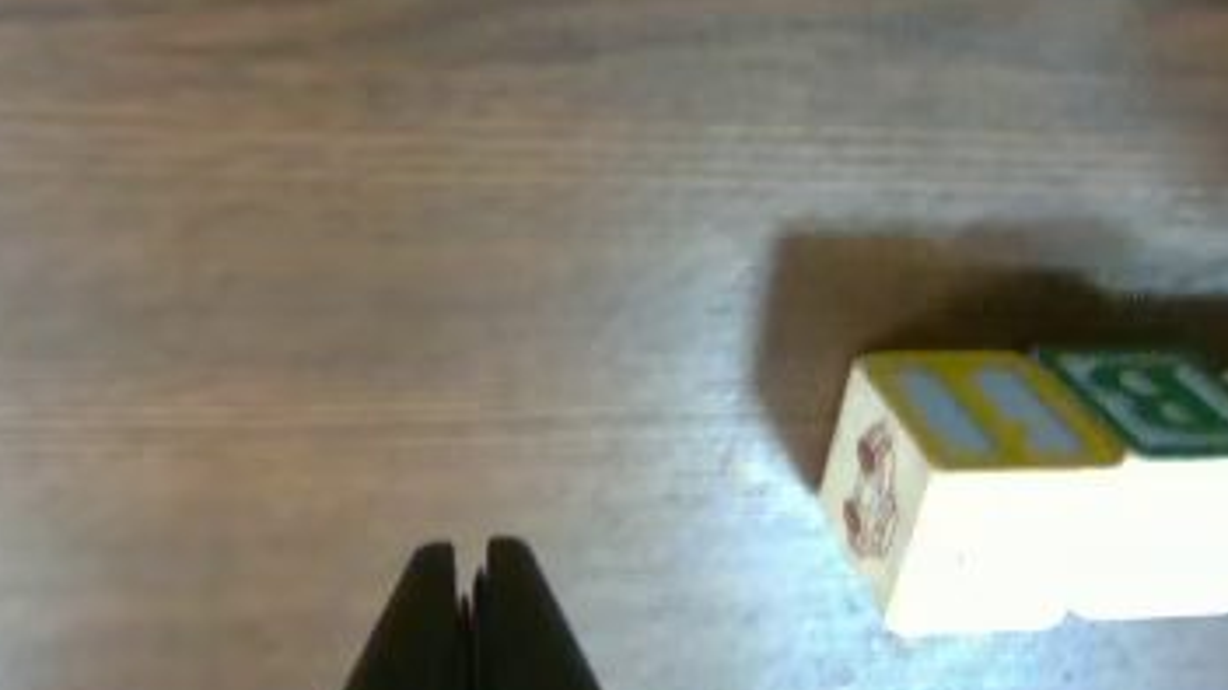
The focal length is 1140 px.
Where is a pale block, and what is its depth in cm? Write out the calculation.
Location: (974, 460)
Opposite edges: (970, 352), (970, 628)
Apparent size = 628 - 352 = 276 px
True size: about 4.2 cm
Distance from the camera = focal length * true size / apparent size = 1140 * 4.2 / 276 = 17.3 cm
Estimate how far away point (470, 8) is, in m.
0.152
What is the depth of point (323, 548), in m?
0.188
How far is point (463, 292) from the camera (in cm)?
17.0
